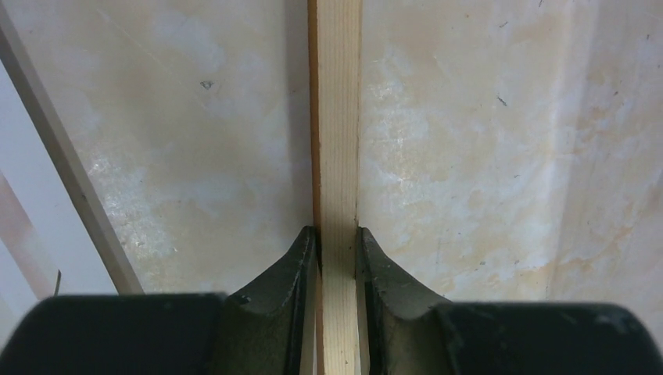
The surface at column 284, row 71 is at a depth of 5 inches.
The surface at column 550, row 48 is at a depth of 6 inches.
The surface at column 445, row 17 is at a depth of 5 inches.
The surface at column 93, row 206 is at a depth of 5 inches.
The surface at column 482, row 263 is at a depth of 7 inches.
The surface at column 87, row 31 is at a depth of 4 inches.
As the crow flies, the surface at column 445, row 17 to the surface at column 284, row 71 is 3 inches.
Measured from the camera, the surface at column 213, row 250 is 6 inches away.
